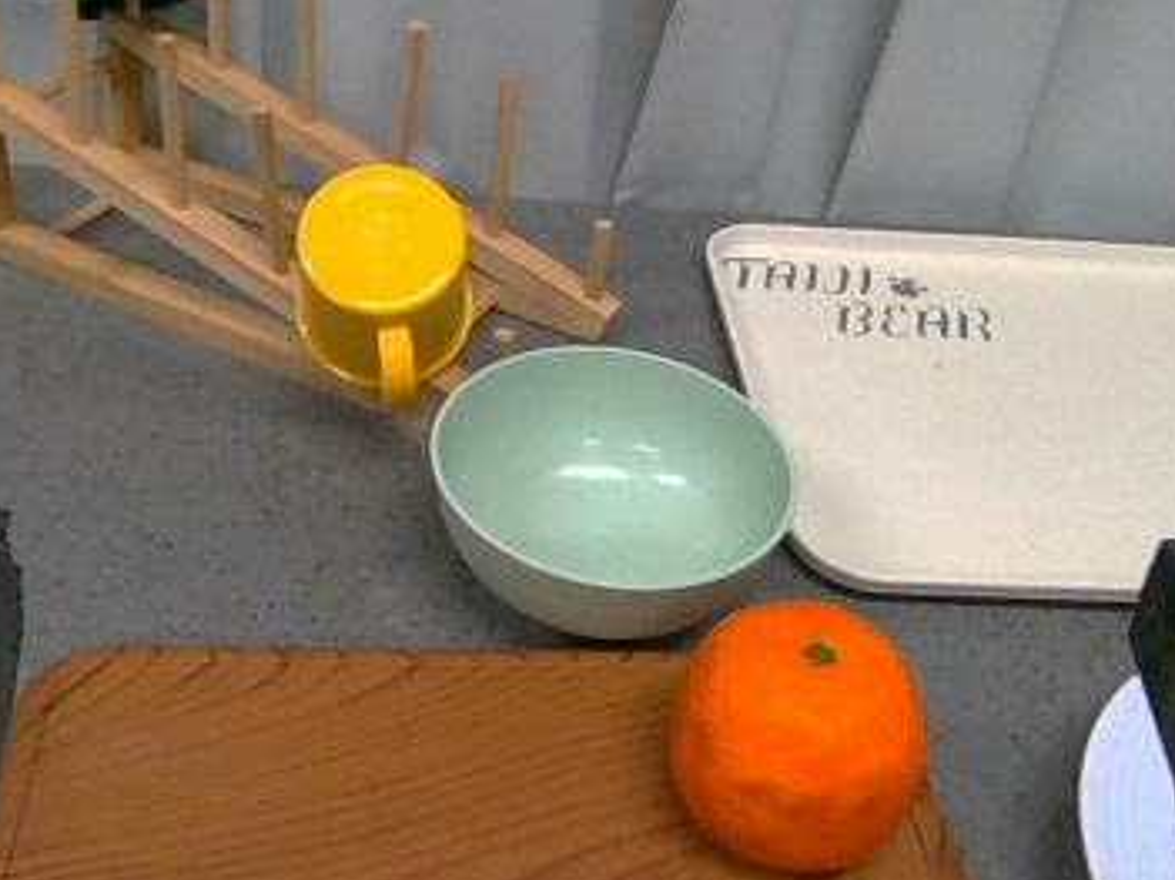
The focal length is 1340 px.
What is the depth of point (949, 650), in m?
0.509
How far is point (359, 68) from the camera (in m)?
0.745
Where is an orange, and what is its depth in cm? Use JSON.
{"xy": [798, 734], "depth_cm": 37.4}
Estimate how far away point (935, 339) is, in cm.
68.9
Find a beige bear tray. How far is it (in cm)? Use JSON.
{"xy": [1005, 416], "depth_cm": 63.6}
